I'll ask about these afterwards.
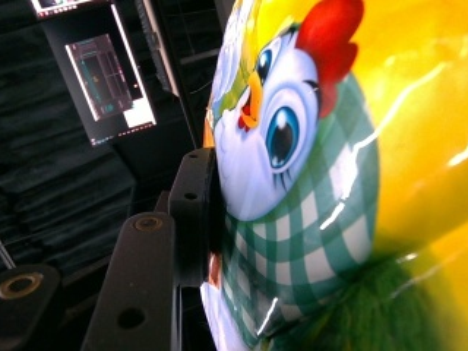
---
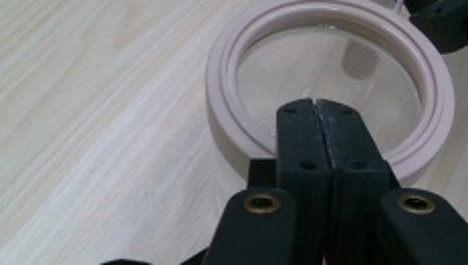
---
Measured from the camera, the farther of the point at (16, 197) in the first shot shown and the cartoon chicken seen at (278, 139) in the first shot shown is the point at (16, 197) in the first shot shown.
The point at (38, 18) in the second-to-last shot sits 1.47 m from the camera.
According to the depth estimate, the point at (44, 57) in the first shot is 1.88 m from the camera.
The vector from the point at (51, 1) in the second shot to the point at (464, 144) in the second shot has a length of 0.27 m.
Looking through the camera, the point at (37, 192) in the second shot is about 0.22 m away.
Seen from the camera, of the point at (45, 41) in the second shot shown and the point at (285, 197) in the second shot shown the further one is the point at (45, 41) in the second shot shown.
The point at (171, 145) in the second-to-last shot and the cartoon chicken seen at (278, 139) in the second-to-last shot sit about 1.82 m from each other.
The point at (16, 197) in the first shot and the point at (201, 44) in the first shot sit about 1.58 m from each other.
